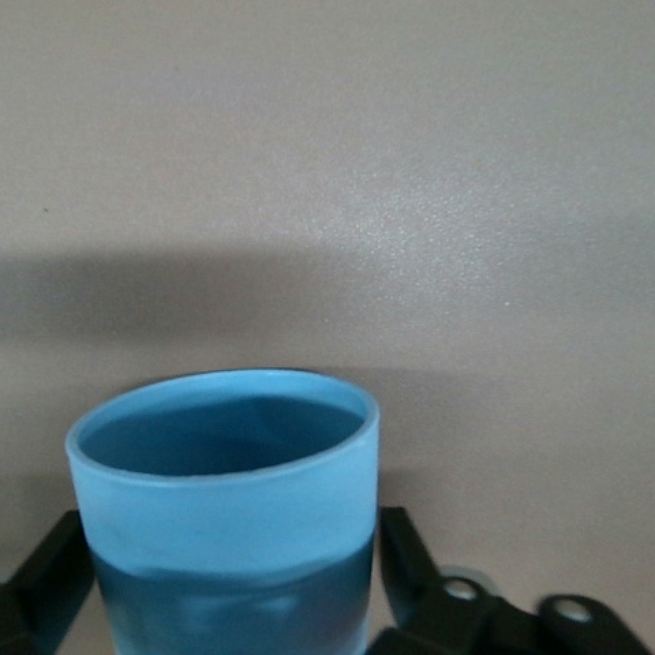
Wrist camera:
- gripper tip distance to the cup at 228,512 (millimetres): 58
